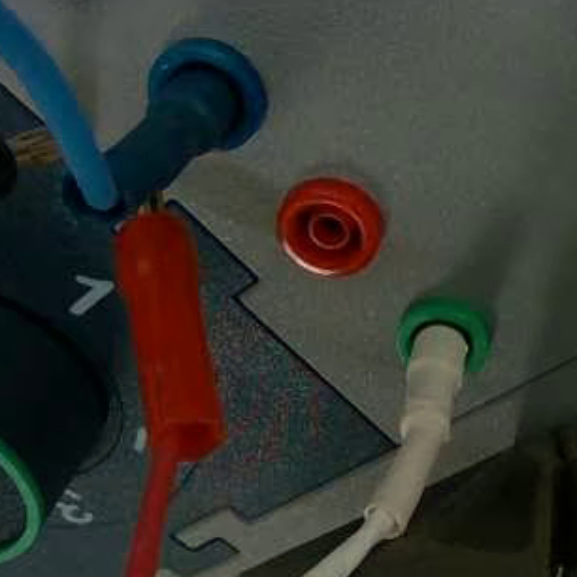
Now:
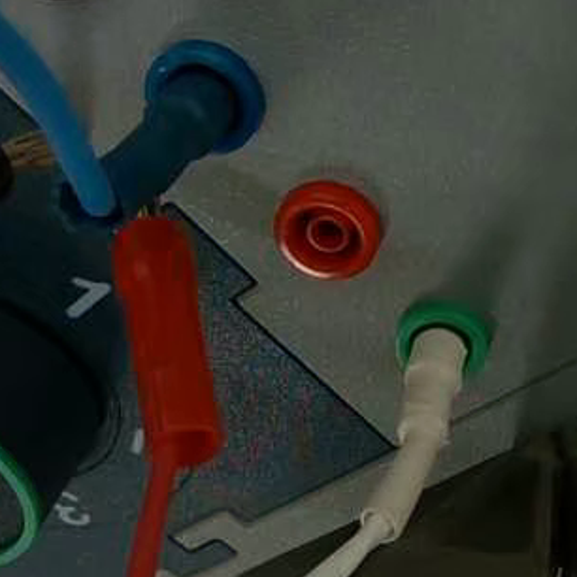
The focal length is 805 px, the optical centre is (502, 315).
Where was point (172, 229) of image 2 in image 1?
[174, 225]
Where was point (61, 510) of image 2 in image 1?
[63, 508]
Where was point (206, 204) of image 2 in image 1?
[208, 201]
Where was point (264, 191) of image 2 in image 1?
[267, 188]
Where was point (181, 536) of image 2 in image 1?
[183, 534]
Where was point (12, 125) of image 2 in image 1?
[17, 122]
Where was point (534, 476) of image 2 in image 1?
on the gripper
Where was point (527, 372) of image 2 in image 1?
[527, 369]
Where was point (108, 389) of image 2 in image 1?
[111, 387]
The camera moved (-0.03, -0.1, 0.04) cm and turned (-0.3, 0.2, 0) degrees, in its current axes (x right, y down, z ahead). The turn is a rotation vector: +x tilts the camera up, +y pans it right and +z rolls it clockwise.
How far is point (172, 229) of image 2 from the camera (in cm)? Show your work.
Same point in image 1: (174, 225)
Lens distortion: small
With the camera's turn undone = (174, 225) rotated by (0.3, -0.2, 0) degrees = (171, 221)
Shift in y = 221 - 229 = -8 px, too small to triangulate
Depth by eye ~ 9.1 cm
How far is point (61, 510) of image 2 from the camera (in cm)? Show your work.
Same point in image 1: (63, 508)
Lens distortion: small
With the camera's turn undone = (63, 508) rotated by (0.3, -0.2, 0) degrees = (60, 504)
Shift in y = 504 - 510 = -6 px, too small to triangulate
Depth by eye ~ 15.1 cm
